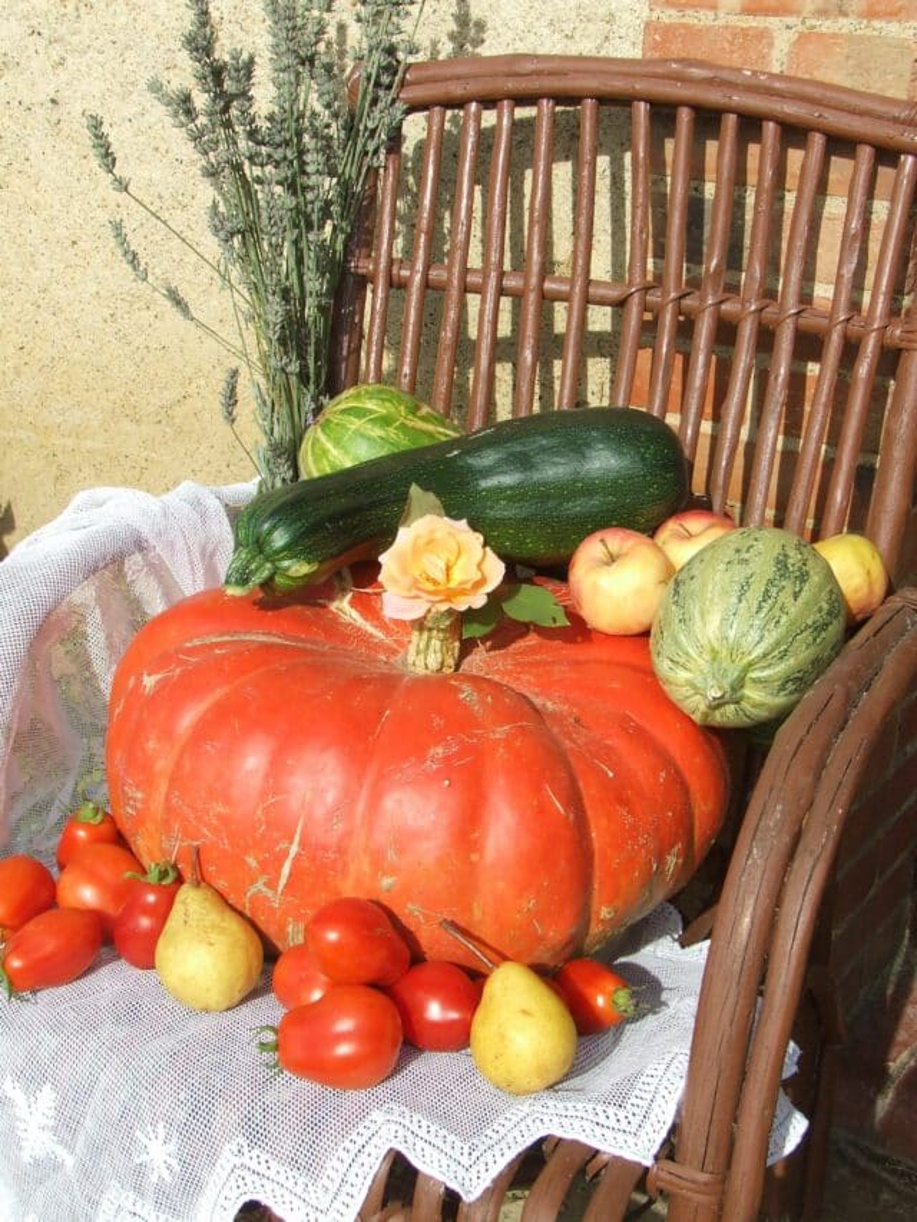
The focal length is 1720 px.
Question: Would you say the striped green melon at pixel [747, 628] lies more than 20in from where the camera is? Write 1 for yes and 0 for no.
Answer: 1

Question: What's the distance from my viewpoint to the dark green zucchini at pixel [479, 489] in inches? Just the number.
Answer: 46.6

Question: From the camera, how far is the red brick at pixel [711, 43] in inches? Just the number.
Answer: 51.4

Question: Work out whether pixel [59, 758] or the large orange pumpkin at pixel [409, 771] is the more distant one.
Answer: pixel [59, 758]

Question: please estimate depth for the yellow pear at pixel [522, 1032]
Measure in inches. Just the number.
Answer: 38.2

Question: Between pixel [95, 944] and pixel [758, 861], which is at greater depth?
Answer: pixel [95, 944]

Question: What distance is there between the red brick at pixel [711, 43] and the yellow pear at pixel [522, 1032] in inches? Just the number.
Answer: 30.1

